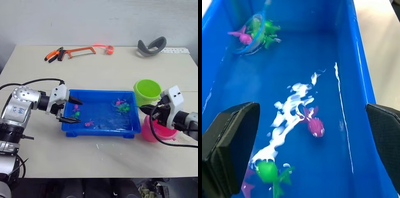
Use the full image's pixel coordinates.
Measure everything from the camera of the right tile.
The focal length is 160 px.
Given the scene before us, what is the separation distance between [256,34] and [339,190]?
225mm

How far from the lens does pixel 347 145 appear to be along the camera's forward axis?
0.17 meters

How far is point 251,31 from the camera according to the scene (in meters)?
0.24

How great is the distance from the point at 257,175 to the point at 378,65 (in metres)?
0.24

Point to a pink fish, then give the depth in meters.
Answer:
[315,126], 0.172 meters

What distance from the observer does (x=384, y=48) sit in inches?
11.45

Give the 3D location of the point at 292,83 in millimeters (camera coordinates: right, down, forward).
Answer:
(-12, -21, 215)

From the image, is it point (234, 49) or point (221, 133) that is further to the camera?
point (234, 49)

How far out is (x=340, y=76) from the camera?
0.22 metres

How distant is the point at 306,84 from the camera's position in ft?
0.70

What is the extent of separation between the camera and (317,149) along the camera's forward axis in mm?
171

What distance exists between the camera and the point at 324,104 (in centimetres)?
19.8

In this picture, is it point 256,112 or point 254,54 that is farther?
point 254,54

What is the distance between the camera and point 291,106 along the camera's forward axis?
0.20m

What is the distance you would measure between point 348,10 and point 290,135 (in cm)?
16.6

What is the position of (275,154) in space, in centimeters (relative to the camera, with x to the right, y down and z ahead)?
(-2.6, 5.7, 16.9)

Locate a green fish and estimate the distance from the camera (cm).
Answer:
(268, 171), 14.6 cm

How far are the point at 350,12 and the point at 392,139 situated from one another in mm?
174

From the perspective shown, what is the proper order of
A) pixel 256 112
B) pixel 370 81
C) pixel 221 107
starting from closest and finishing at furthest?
pixel 256 112 → pixel 370 81 → pixel 221 107
